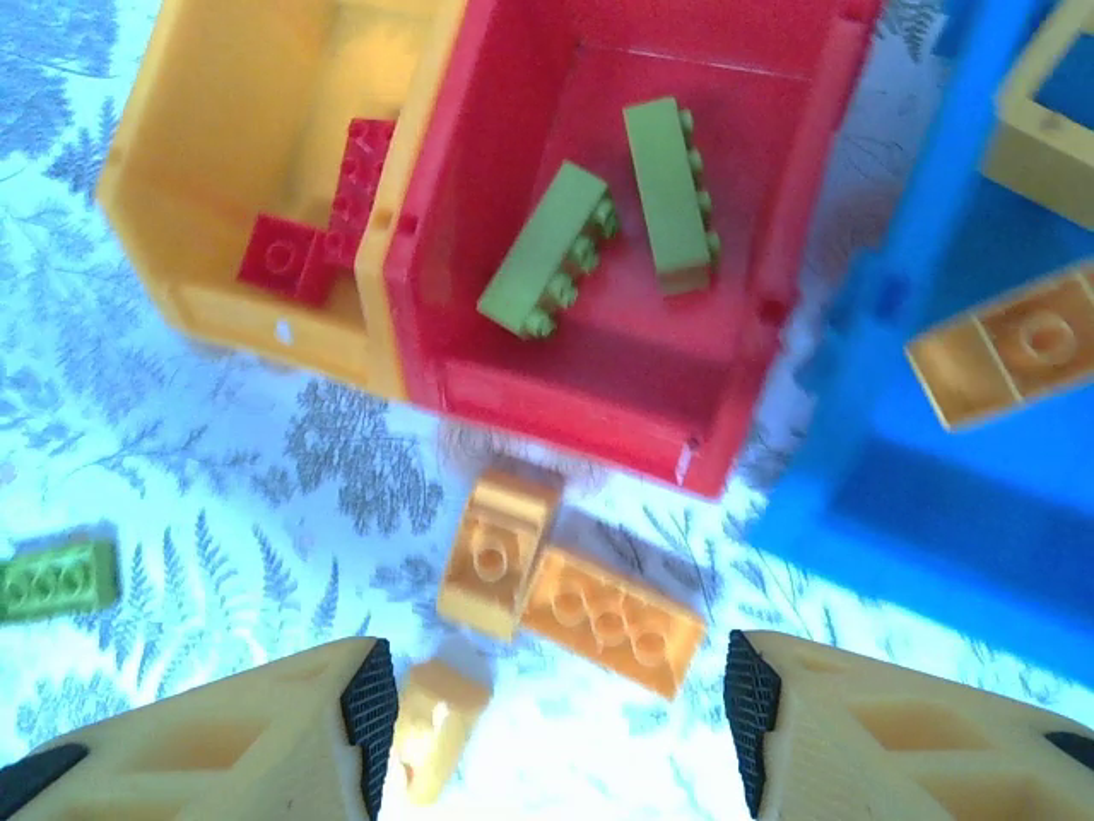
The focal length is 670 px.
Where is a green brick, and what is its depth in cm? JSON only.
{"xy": [552, 252], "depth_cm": 24.3}
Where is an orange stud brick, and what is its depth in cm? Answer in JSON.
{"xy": [605, 616], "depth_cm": 24.2}
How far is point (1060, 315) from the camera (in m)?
0.194
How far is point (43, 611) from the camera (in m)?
0.311
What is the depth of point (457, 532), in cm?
25.4
